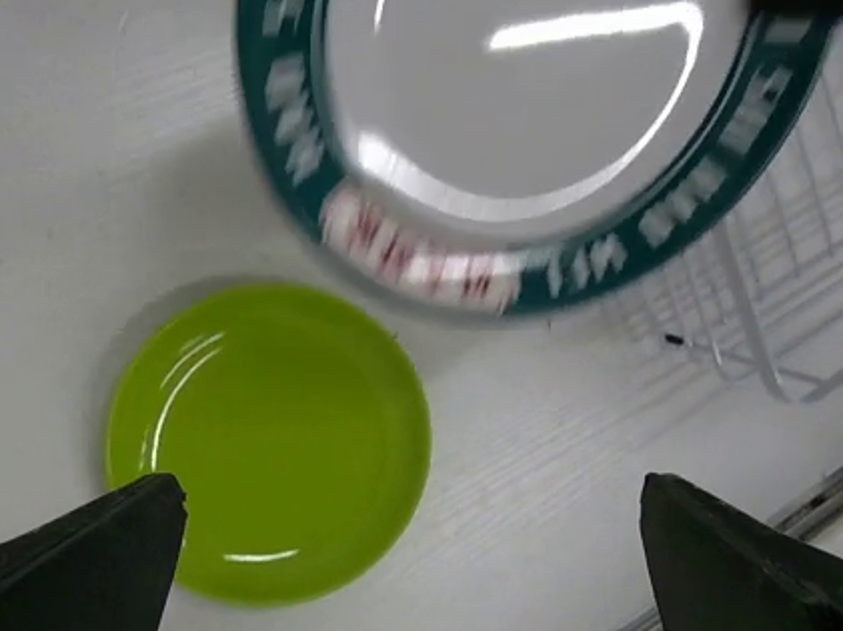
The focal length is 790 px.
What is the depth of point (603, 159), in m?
0.257
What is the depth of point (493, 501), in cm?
42.5
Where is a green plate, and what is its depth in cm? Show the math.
Location: (273, 395)
Edge pixels: (183, 315), (364, 569)
Apparent span = √((364 - 183)² + (569 - 315)²) = 312 px
True span ≈ 15.0 cm
Depth = focal length · true span / apparent span = 790 · 15.0 / 312 = 38.0 cm
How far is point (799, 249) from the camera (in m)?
0.486
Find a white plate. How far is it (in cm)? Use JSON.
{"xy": [507, 109], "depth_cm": 24.0}
